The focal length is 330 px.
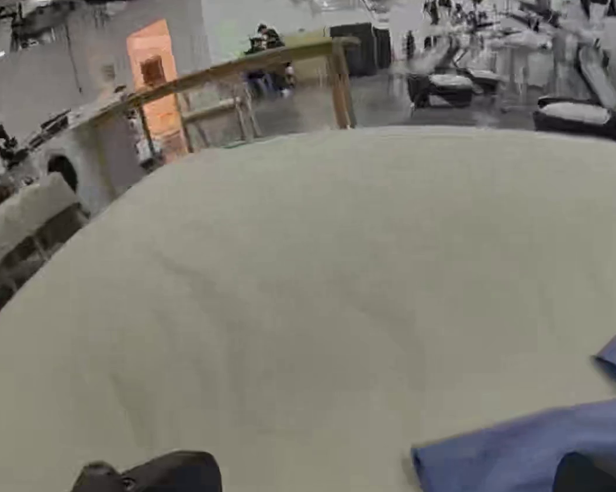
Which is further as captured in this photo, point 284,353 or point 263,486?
point 284,353

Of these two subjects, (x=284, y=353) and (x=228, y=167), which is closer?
(x=284, y=353)

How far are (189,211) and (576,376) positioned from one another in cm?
53.9

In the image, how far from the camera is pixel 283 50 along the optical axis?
141.7 centimetres

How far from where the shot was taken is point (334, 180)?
497 mm

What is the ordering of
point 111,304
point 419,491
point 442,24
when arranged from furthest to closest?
point 442,24, point 111,304, point 419,491

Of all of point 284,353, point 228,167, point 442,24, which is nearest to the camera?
point 284,353

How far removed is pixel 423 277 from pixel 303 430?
0.518ft

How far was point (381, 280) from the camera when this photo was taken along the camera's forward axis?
27.1 cm

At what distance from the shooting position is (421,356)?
0.635 ft

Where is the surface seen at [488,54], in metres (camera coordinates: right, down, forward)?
(2.210, -2.722, 3.609)

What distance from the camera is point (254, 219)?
435 millimetres

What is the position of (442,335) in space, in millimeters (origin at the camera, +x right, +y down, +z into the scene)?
(90, 60, 205)

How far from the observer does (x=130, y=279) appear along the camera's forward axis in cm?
38.3

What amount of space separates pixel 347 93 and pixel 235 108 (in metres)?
1.425

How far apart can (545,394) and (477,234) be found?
0.190 m

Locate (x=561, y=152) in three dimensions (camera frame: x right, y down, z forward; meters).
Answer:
(0.472, -0.207, 0.502)

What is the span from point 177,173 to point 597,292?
0.843 meters

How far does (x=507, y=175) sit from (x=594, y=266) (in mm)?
240

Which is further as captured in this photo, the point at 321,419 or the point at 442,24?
the point at 442,24

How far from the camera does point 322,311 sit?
25.4cm

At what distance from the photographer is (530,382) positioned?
0.504 feet

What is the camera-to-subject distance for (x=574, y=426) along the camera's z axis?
0.114 meters
